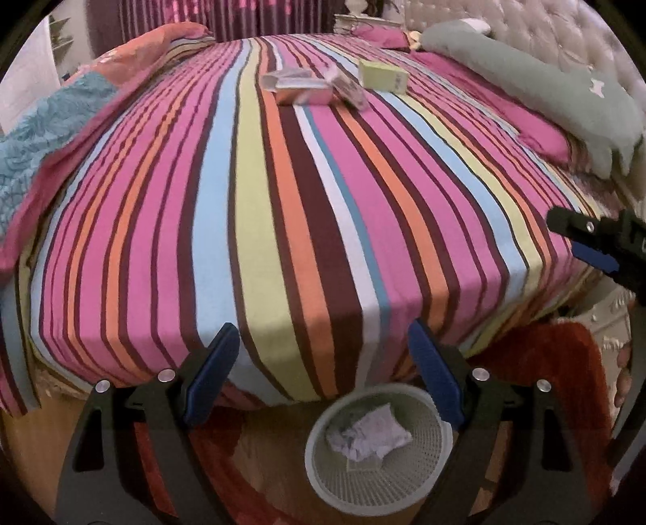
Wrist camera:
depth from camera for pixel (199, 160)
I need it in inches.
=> 9.2 inches.
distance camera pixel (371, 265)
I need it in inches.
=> 7.1 inches.
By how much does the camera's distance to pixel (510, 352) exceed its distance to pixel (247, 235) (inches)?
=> 6.0 inches.
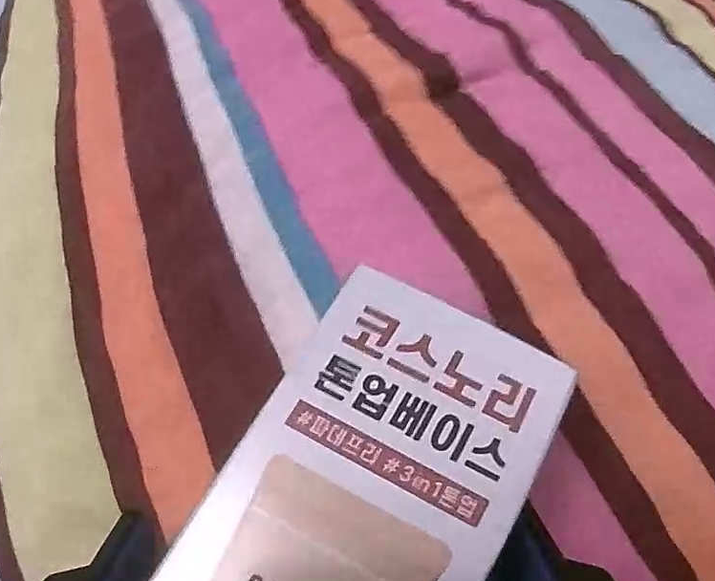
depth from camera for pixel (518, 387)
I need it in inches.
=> 3.9 inches.
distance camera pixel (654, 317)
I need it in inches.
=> 5.3 inches.
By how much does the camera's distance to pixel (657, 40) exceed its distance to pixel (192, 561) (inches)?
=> 4.7 inches.
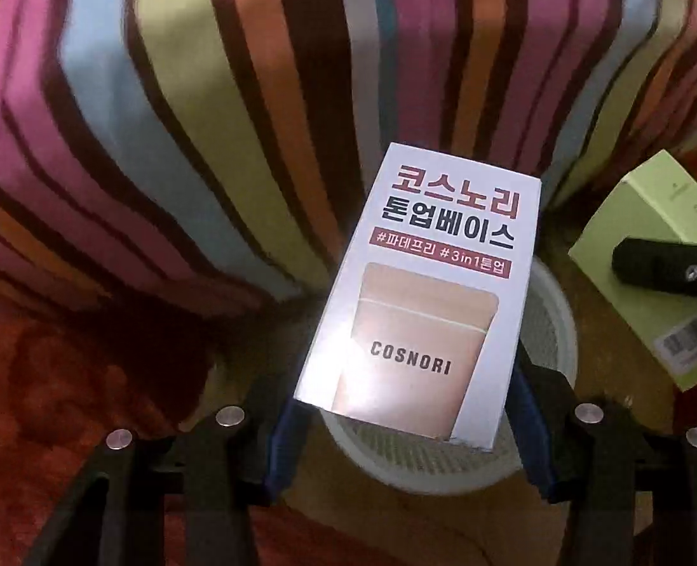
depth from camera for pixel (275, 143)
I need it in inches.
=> 6.9 inches.
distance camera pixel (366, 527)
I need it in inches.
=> 20.4 inches.
